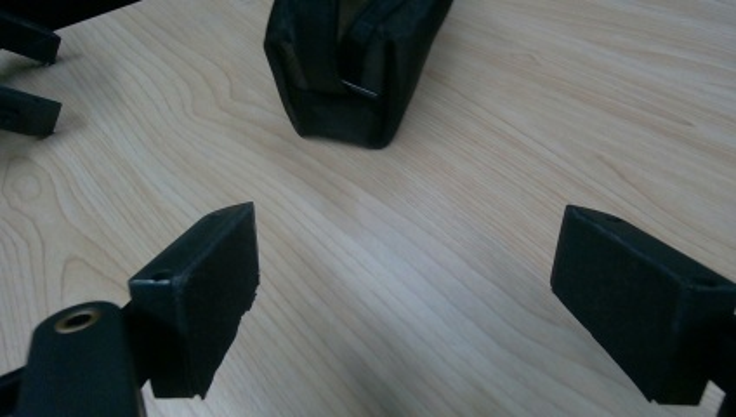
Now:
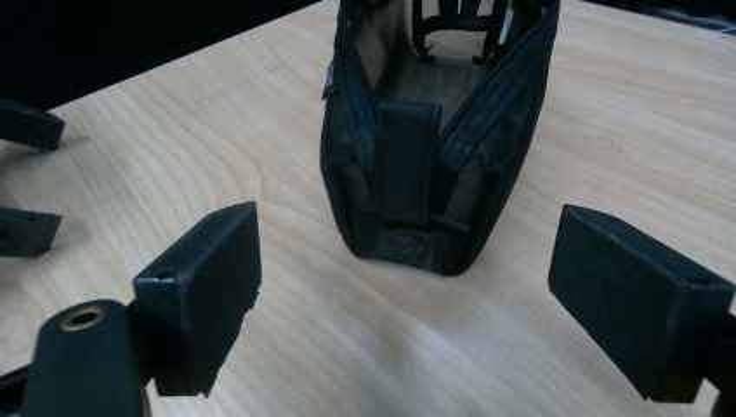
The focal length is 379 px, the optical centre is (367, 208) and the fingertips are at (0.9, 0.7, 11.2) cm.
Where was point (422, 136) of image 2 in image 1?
[326, 5]
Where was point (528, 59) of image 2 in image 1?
out of view
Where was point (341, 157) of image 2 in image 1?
[278, 35]
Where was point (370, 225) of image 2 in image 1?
[307, 102]
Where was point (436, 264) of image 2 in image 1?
[361, 137]
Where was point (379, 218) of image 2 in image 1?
[312, 93]
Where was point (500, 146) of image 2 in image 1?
[398, 24]
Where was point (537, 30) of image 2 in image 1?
out of view
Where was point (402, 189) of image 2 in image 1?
[319, 56]
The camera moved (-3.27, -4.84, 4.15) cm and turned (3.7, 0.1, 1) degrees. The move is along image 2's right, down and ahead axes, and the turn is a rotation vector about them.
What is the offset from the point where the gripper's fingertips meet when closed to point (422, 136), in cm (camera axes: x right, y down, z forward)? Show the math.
Same point in image 1: (326, 5)
Lens distortion: small
Without the rotation = (326, 5) rotated by (-3.7, -0.1, -1) degrees = (323, 36)
Shift in y = 36 - 136 = -100 px
Pixels from centre = 36 - 208 = -172 px
Depth = (focal length · move down - pixels from centre · move ahead) / shift = (379 · (-4.84) - (-172) · 4.15) / (-100) = (-1834.36 - (-713.8)) / (-100) = -1120.56 / (-100) = 11.2 cm
Right of the camera = (x - centre x) · depth / focal length = (422 - 367) · 11.2 / 379 = 1.6 cm
Down from the camera = (y - centre y) · depth / focal length = (136 - 208) · 11.2 / 379 = -2.1 cm
Offset = (right, down, depth) - fingertips = (1.6, -2.1, 11.2) - (0.9, 0.7, 11.2) = (0.7, -2.8, 0.0) cm
Would the fingertips close on that exact spot? no
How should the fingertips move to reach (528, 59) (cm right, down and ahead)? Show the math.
Same point in image 1: out of view, so can't triangulate
Depth ≈ 12.2 cm
Right of the camera = (x - centre x) · depth / focal length = (528 - 367) · 12.2 / 379 = 5.2 cm
Down from the camera = (y - centre y) · depth / focal length = (59 - 208) · 12.2 / 379 = -4.8 cm
Offset = (right, down, depth) - fingertips = (5.2, -4.8, 12.2) - (0.9, 0.7, 11.2) = (4.3, -5.5, 1.0) cm
Would the fingertips close on that exact spot? no
